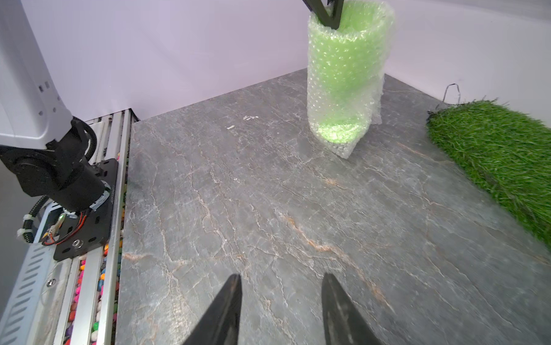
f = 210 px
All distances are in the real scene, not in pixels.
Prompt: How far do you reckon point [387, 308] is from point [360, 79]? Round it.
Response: 24 centimetres

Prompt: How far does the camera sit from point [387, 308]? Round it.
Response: 23 centimetres

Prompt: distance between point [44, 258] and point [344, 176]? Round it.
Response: 48 centimetres

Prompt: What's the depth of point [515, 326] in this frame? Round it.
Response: 21 centimetres

